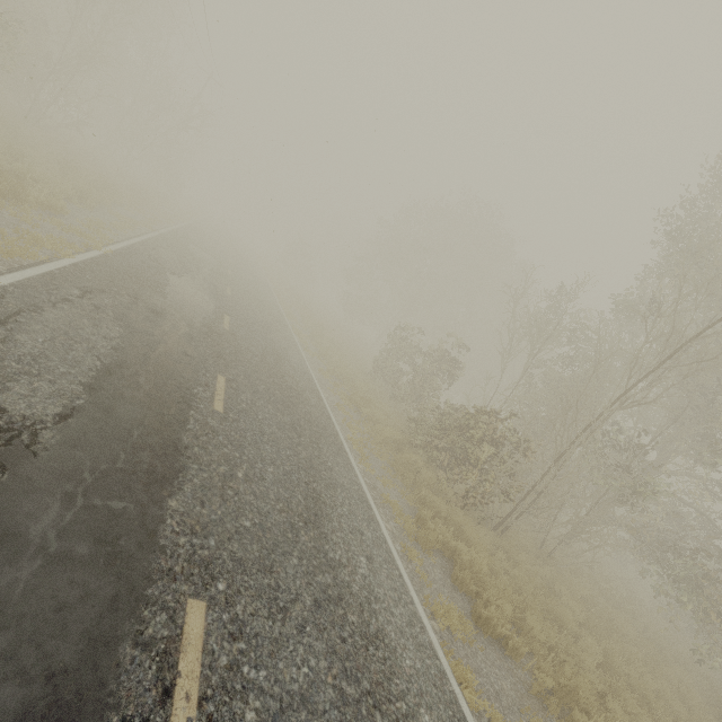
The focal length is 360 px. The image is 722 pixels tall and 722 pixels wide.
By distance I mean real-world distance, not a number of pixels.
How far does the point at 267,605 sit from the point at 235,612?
15.8 inches

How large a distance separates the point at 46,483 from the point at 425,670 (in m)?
4.69

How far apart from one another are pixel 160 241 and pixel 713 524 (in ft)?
83.4

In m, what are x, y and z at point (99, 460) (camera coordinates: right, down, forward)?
(-2.76, 1.05, 3.81)

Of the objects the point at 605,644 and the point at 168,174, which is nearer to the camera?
the point at 605,644

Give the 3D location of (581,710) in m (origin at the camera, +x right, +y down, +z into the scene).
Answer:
(3.91, 6.19, 6.40)

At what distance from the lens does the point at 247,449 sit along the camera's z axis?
5875 mm

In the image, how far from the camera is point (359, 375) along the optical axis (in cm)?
1870

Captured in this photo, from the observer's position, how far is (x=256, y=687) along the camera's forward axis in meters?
2.94

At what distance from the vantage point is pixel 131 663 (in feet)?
8.30

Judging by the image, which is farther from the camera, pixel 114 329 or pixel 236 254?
pixel 236 254

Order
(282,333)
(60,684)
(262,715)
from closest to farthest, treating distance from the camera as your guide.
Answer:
1. (60,684)
2. (262,715)
3. (282,333)

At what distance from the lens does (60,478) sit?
11.0 feet

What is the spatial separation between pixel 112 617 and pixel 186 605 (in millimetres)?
586

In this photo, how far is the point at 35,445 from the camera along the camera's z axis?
3.50 meters

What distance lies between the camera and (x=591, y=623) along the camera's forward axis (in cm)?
969

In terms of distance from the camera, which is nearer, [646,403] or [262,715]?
[262,715]

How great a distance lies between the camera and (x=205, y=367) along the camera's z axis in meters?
7.49

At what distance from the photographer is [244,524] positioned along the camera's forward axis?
173 inches

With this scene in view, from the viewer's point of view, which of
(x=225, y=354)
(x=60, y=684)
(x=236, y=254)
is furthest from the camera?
(x=236, y=254)

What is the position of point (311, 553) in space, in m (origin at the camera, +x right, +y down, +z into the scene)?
(-0.65, 2.55, 4.79)
